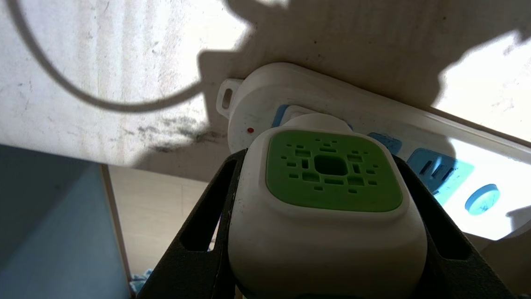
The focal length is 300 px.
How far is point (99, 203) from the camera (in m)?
0.978
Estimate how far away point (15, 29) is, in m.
0.138
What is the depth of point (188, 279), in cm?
6.9
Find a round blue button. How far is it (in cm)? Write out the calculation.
Position in the image: (481, 201)
Edges: (468, 212), (496, 187)
Span in the image = √((496 - 468)² + (212 - 187)²) = 38 px
Real span ≈ 1.9 cm
Depth = focal length · real span / span in the image = 300 · 1.9 / 38 = 15.0 cm
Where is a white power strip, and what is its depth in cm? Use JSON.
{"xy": [493, 178], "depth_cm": 15.4}
